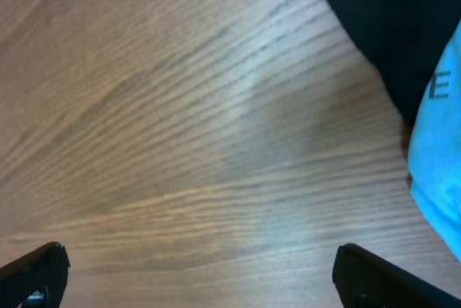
how far in front of the tool tip is the black garment at (400,26), along the approach
Reply in plain English. About 114 mm.
how far in front of the tool tip is the light blue T-shirt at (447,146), along the approach
Reply in plain English. About 91 mm.
In the camera on the hand, the black garment at (400,26) is how much up or down from the gripper center line? Reply in plain English. Looks like 69 mm up.
Across and up/down, how far is the light blue T-shirt from where the TCP is pointing? Reply in plain English. Translate 153 mm right and 1 mm up.
